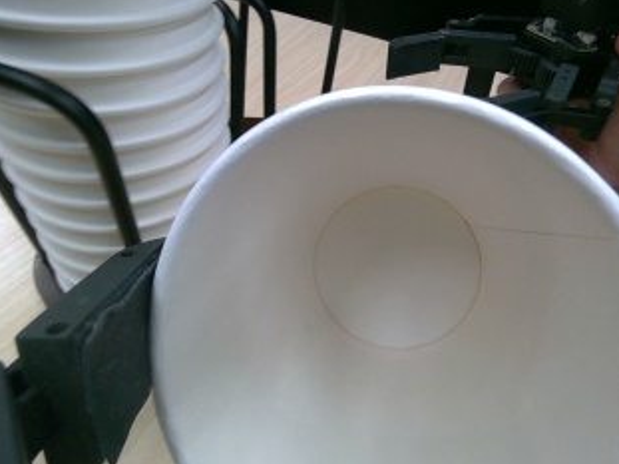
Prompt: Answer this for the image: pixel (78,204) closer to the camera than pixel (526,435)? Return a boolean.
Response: False

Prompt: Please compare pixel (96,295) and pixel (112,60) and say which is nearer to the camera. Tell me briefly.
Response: Pixel (96,295) is closer to the camera.

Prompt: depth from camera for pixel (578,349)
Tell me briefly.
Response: Pixel (578,349) sits about 6.9 cm away.

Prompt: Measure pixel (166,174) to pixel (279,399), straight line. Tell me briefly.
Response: That's roughly 10.0 cm.

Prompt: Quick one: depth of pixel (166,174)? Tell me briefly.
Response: Maybe 15.9 cm.

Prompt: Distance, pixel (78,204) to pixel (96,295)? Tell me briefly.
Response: Close to 10.3 cm.

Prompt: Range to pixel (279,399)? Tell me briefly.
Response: Looks like 8.9 cm.

